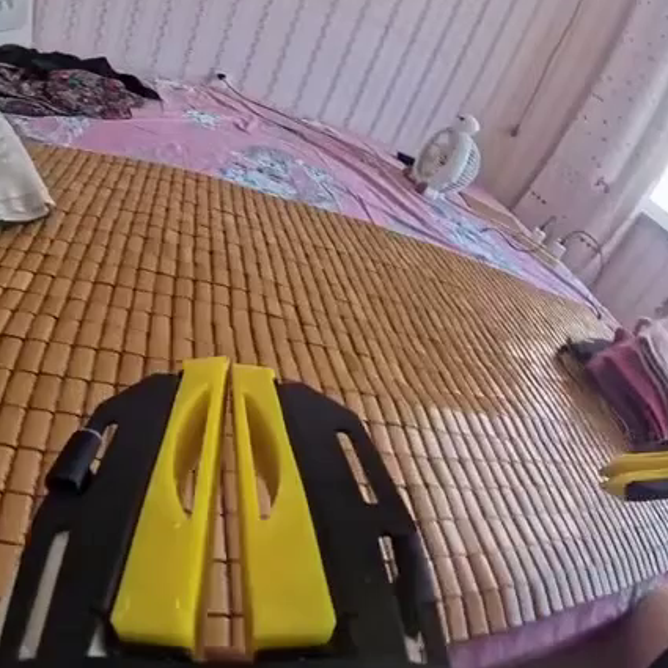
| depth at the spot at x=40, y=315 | 49.3 cm |
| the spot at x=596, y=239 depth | 250.3 cm |
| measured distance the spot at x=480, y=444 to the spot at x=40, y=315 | 69.0 cm |
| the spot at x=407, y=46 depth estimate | 230.9 cm |
